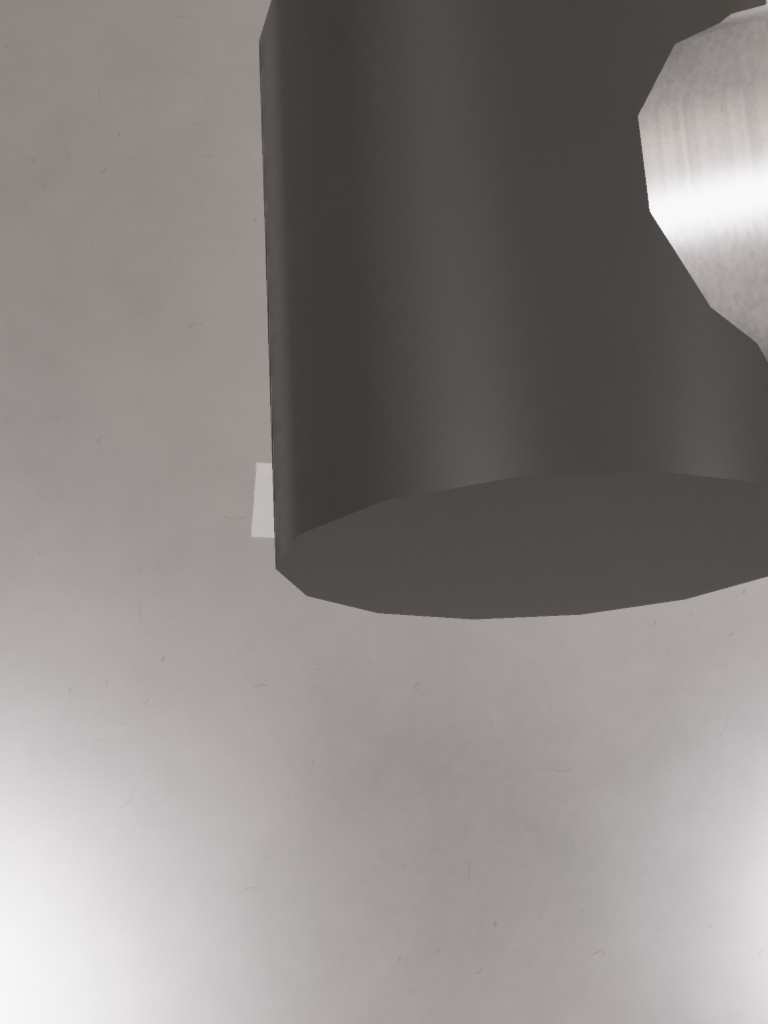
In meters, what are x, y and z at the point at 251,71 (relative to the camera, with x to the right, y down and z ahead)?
(-0.074, -0.245, 0.950)

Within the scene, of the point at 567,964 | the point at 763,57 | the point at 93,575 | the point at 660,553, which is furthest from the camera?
the point at 93,575

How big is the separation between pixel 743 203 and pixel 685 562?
80 mm

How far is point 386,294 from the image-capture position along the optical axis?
29.9 centimetres

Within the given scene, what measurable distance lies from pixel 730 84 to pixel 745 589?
594 millimetres

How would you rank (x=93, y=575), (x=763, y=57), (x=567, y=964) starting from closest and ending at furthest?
(x=763, y=57)
(x=567, y=964)
(x=93, y=575)

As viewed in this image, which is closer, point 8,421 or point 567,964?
point 567,964

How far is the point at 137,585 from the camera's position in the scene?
2.841ft

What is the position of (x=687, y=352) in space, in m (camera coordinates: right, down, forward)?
(0.052, -0.027, 0.291)

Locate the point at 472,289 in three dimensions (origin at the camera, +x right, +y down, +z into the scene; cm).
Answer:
(1.5, -3.8, 29.2)

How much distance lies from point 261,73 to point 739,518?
0.453ft

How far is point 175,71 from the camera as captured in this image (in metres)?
0.950

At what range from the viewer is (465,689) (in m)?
0.851

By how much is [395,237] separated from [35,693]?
59.3 centimetres

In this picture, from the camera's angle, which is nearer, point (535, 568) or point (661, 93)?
point (661, 93)

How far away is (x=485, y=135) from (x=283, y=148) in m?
0.049

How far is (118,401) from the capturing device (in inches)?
35.20

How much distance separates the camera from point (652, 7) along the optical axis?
31.0 centimetres

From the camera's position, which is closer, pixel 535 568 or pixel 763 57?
pixel 763 57

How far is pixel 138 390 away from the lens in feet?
2.939

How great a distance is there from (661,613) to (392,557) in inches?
21.90

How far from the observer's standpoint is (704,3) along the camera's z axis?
0.316 m

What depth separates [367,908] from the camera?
82.1 cm
